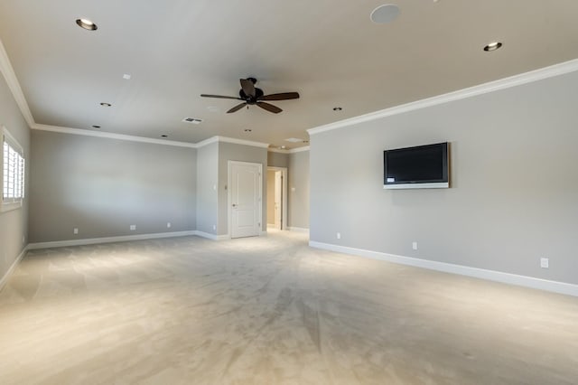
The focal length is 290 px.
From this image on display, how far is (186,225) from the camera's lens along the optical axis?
8.74 metres

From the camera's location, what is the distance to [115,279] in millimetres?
4168

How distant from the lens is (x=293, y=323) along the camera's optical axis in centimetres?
278

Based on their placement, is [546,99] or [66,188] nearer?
[546,99]

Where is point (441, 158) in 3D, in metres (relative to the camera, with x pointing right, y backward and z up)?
(2.44, -4.57, 0.54)

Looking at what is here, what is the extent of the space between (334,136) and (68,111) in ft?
17.7

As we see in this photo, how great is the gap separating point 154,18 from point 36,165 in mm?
6017

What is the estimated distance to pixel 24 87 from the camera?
4.31m

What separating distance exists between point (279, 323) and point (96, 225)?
6554 millimetres

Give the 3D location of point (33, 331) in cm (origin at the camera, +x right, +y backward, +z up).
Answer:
(-233, -260, -126)

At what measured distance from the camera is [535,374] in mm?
1998

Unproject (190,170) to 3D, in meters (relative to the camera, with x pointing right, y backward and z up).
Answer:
(-3.06, -8.81, 0.68)

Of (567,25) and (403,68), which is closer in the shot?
(567,25)

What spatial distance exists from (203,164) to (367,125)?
502 centimetres

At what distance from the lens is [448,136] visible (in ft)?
15.1

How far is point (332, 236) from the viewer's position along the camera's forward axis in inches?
252

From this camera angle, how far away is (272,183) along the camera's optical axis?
11.3 meters

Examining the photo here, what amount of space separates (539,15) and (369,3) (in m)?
1.60

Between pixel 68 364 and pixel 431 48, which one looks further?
pixel 431 48

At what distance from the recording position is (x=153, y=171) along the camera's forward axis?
8.14 m

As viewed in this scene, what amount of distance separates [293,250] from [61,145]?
239 inches

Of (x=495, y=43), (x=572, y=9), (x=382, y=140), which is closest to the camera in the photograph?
(x=572, y=9)

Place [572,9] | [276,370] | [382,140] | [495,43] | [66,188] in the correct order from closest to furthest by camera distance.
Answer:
[276,370] < [572,9] < [495,43] < [382,140] < [66,188]
